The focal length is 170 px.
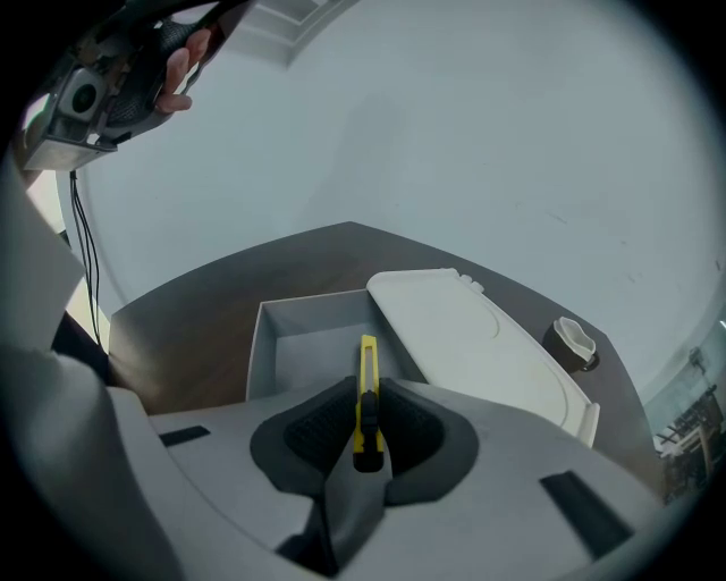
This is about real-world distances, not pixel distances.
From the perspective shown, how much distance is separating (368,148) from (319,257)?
53.0 cm

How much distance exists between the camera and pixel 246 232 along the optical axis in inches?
21.88

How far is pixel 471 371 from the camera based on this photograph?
0.393 feet

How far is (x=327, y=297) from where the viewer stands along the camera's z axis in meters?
0.189

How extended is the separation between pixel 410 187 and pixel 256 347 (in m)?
0.679

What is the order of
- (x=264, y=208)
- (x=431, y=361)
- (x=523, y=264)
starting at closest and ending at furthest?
(x=431, y=361) < (x=523, y=264) < (x=264, y=208)

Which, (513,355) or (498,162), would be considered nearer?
(513,355)

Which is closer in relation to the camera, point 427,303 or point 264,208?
point 427,303

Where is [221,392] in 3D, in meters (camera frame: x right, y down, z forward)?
(-0.156, 0.109, 0.138)

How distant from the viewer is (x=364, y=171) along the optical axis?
63.3 cm

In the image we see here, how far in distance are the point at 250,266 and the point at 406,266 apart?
0.386 meters

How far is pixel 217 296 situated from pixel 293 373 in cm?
22.0

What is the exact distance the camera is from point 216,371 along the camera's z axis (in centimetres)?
15.3

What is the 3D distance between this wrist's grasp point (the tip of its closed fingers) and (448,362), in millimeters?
77

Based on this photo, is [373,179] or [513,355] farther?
[373,179]

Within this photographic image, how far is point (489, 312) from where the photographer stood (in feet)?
0.597

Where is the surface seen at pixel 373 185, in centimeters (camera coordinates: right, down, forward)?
(3.2, -43.8, 64.5)

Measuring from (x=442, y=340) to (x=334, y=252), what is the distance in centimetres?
38.1

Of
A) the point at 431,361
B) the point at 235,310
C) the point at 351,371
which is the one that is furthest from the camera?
the point at 235,310

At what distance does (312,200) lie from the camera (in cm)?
68.1

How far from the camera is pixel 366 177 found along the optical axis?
641 millimetres

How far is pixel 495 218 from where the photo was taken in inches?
18.70

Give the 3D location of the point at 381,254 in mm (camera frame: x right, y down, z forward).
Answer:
(45, -105, 486)

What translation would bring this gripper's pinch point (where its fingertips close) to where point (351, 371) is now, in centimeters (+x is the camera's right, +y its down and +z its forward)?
(-1.0, 3.6, 7.4)

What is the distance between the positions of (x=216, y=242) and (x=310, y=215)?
0.399 metres

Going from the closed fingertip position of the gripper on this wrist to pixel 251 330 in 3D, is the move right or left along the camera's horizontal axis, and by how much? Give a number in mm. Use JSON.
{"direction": "left", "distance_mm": 154}

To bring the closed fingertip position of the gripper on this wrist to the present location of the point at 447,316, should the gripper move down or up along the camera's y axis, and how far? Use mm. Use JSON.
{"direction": "up", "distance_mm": 27}
